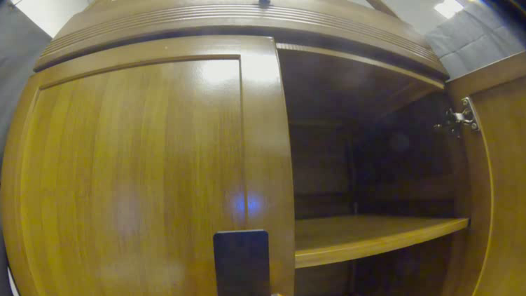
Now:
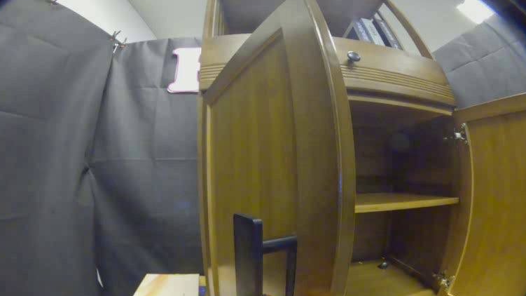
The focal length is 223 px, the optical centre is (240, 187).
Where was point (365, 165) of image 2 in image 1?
[316, 178]
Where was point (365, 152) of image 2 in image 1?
[315, 159]
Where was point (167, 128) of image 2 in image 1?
hidden
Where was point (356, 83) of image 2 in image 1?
[272, 21]
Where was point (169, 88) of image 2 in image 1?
hidden
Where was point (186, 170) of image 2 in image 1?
hidden
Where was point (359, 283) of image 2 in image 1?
out of view
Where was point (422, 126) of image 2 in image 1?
[398, 114]
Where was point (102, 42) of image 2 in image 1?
[41, 44]
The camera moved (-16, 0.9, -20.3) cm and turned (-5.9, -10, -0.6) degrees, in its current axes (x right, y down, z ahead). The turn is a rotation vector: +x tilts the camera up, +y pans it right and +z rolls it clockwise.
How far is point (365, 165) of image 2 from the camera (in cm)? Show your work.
In image 1: (316, 178)
Lens distortion: too large to triangulate
Depth by eye ≈ 68.2 cm
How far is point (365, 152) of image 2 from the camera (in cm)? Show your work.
In image 1: (315, 159)
Lens distortion: too large to triangulate
Depth by eye ≈ 67.8 cm
